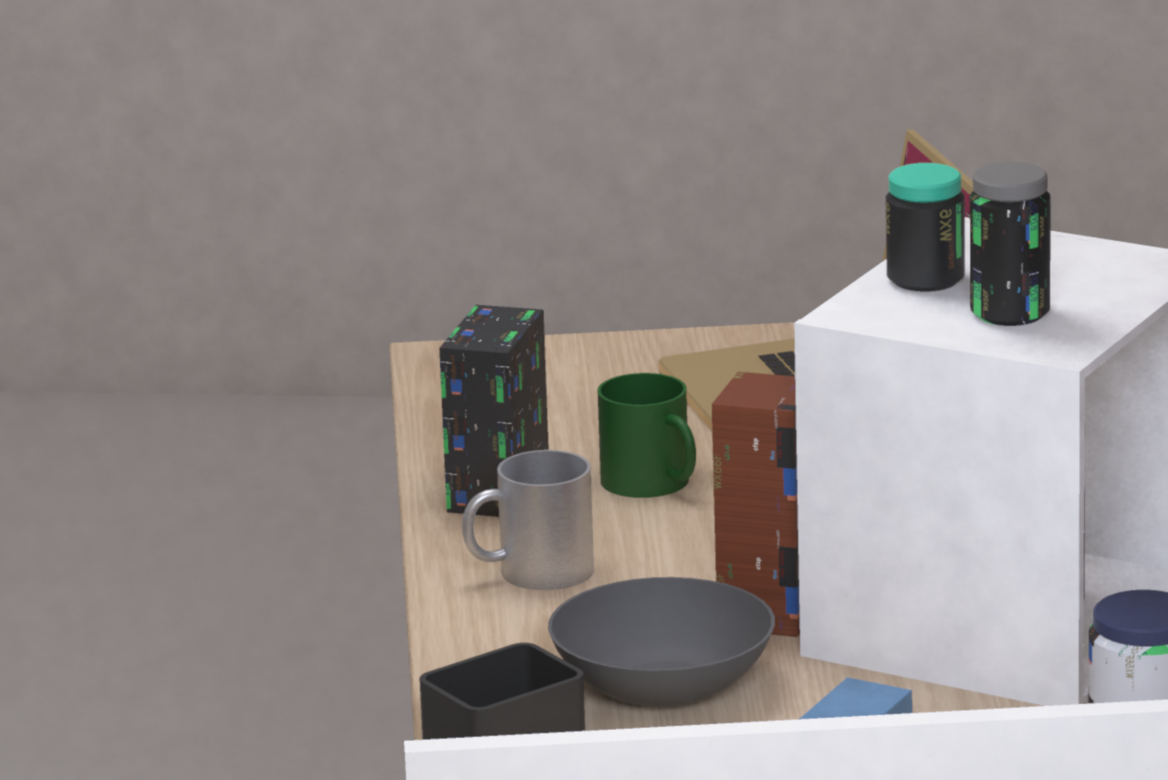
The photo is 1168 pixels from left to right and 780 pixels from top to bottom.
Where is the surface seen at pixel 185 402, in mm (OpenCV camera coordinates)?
(-553, 17, 7146)

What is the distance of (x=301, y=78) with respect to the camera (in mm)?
6982

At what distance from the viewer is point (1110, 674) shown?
4.116 metres

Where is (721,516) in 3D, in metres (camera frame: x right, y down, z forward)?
(0.117, 0.107, 4.378)

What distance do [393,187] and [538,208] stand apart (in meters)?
0.201

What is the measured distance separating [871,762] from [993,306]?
505 millimetres

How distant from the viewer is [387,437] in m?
7.001

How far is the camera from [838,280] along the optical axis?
6998 millimetres

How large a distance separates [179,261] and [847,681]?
119.28 inches

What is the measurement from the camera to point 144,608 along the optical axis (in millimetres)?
6497

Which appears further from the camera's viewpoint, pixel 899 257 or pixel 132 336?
pixel 132 336

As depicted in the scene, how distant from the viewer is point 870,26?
6858 millimetres

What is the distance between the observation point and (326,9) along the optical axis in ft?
22.772

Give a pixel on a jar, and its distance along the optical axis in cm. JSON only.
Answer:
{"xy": [925, 227], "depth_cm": 428.3}

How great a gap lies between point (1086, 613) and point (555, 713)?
20.10 inches

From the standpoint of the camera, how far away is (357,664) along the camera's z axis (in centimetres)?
632.0

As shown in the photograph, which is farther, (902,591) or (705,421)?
(705,421)
